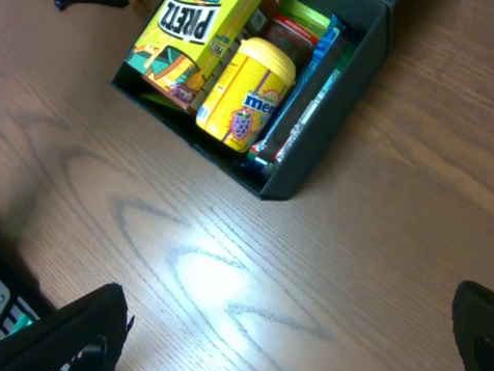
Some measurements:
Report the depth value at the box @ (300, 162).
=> The camera sees the box @ (300, 162) at a depth of 0.31 meters.
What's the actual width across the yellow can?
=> The yellow can measures 0.05 meters across.
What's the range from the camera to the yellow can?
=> As far as I can tell, the yellow can is 0.28 meters from the camera.
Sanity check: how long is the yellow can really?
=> Judging from the image, the yellow can is about 0.09 meters long.
